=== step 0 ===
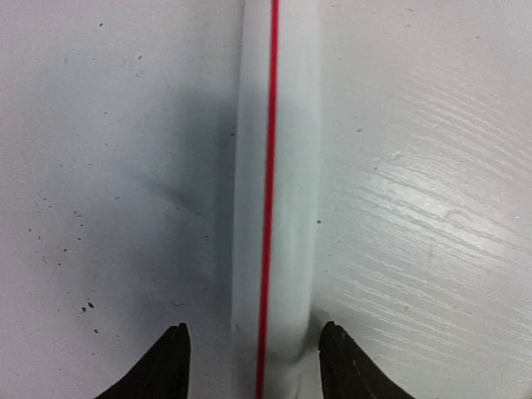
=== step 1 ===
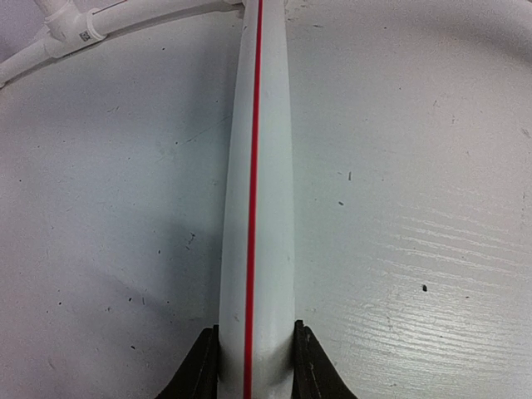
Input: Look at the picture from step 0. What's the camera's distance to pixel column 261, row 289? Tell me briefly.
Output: Measured from the camera, pixel column 261, row 289 is 9.7cm away.
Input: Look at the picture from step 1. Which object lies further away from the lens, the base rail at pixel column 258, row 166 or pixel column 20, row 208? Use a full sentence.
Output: Comparing the base rail at pixel column 258, row 166 with pixel column 20, row 208, the object at greater depth is pixel column 20, row 208.
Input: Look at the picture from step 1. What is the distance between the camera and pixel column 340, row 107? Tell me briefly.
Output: Measured from the camera, pixel column 340, row 107 is 13.3cm away.
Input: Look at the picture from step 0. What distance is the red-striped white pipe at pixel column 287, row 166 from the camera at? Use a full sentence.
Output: By my estimate, the red-striped white pipe at pixel column 287, row 166 is 9.3cm from the camera.
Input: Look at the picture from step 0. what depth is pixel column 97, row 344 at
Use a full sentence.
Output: The distance between the lens and pixel column 97, row 344 is 12.8cm.
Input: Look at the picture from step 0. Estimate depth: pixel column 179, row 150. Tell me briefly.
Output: The depth of pixel column 179, row 150 is 10.8cm.
